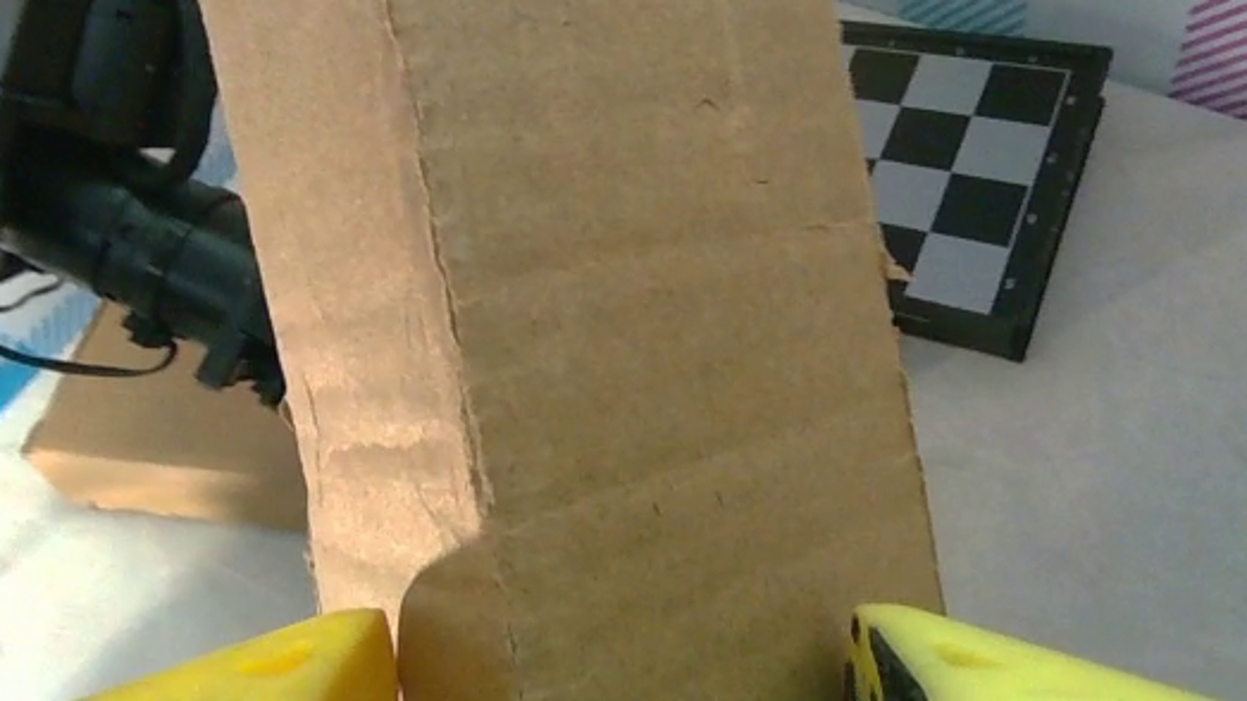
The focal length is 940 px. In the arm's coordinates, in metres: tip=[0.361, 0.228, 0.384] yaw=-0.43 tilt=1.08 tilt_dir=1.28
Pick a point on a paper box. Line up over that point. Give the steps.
Paper box: at (592, 327)
Where the gripper would land: (616, 656)
Error right in the image ≈ 0.004 m
Error up in the image ≈ 0.025 m
Image right, in the arm's axes = (cos(yaw), sin(yaw)) = (cos(-0.43), sin(-0.43)) = (0.909, -0.417)
Image up, in the arm's axes = (-sin(yaw), cos(yaw)) = (0.417, 0.909)
Move = error right × image right + error up × image up = 0.004 × (0.909, -0.417) + 0.025 × (0.417, 0.909) = (0.014, 0.021) m
New position = tip + move = (0.361, 0.228) + (0.014, 0.021) = (0.375, 0.249) m
Distance to move = √(0.014² + 0.021²) = 0.025 m
Lined up to begin with (within 0.02 m)? 0.025 ≥ 0.02, so no
